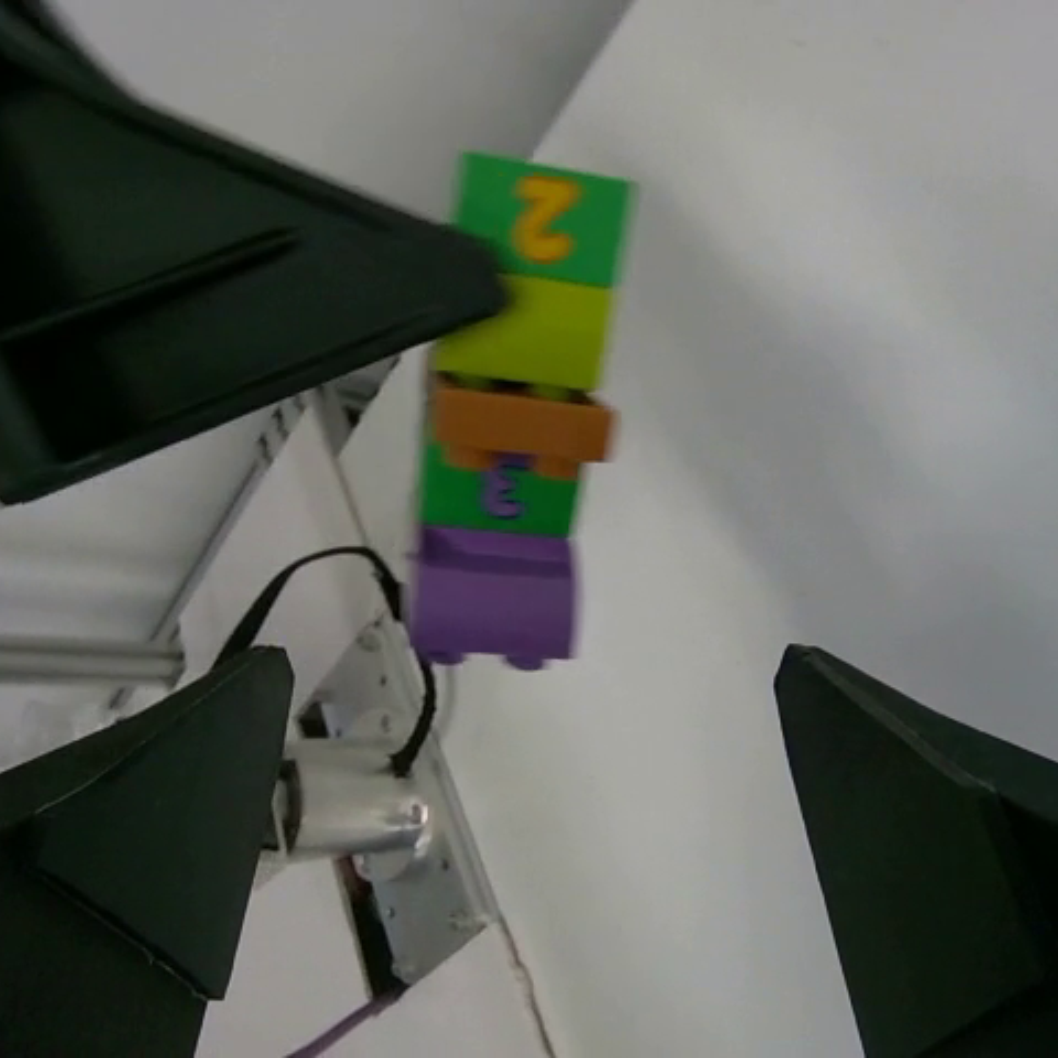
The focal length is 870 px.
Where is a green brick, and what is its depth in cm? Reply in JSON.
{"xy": [556, 221], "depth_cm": 15.4}
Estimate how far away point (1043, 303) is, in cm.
29.3
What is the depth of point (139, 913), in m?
0.094
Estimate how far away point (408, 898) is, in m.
0.488
